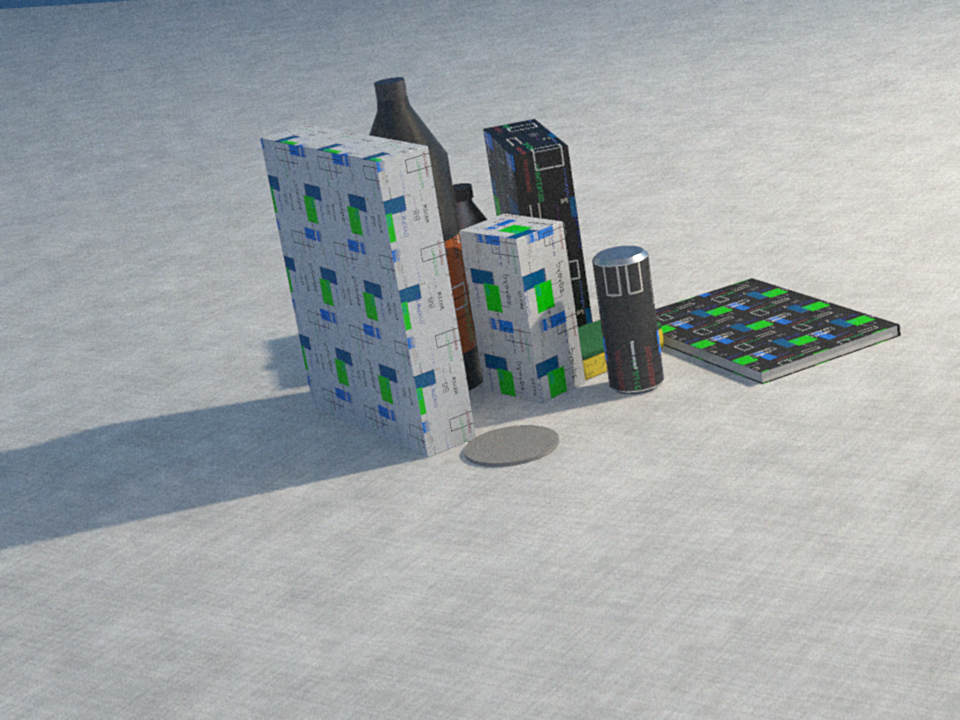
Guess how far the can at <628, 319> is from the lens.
170 centimeters.
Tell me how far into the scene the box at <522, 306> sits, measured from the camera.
172 centimeters.
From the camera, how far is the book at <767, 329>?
181 centimeters.
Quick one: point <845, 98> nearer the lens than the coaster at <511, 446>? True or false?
False.
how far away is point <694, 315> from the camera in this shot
188 centimeters.
